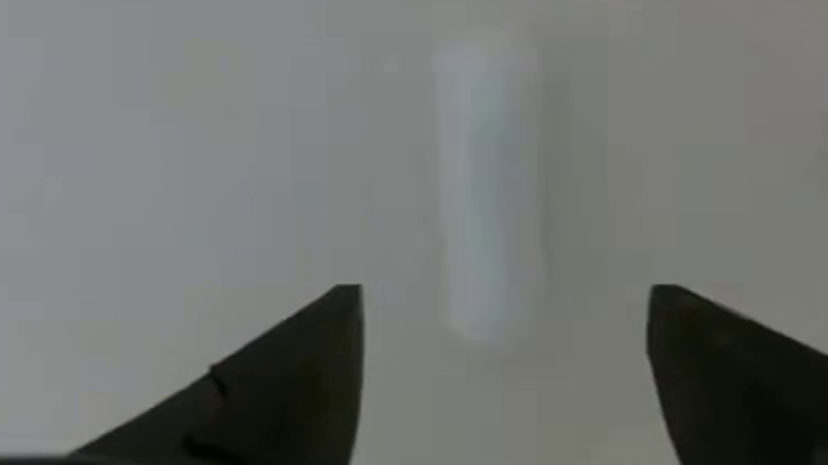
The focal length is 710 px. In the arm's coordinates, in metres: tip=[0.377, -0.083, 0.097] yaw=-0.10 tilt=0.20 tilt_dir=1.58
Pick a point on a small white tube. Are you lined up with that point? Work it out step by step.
Small white tube: at (494, 188)
Going straight down, the gripper lands at: (480, 200)
Offset right in the image ~ 0.004 m
Offset up in the image ~ 0.003 m
Image right, in the arm's axes = (cos(yaw), sin(yaw)) = (cos(-0.10), sin(-0.10)) = (0.995, -0.100)
Image up, in the arm's axes = (-sin(yaw), cos(yaw)) = (0.100, 0.995)
Move = offset right * image right + offset up * image up = 0.004 * (0.995, -0.100) + 0.003 * (0.100, 0.995) = (0.004, 0.003) m
Goal = tip + move = (0.377, -0.083) + (0.004, 0.003) = (0.381, -0.080) m
Distance to move = sqrt(0.004**2 + 0.003**2) = 0.005 m
Lined up (within 0.02 m)? 0.005 < 0.02, so yes
